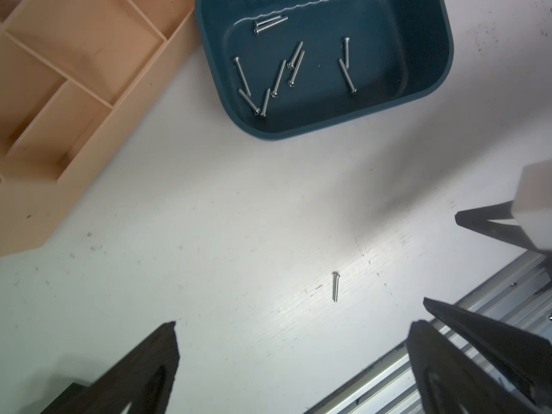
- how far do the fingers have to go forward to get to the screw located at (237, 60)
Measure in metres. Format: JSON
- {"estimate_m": 0.251}
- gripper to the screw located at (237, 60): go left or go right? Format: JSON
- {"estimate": "left"}
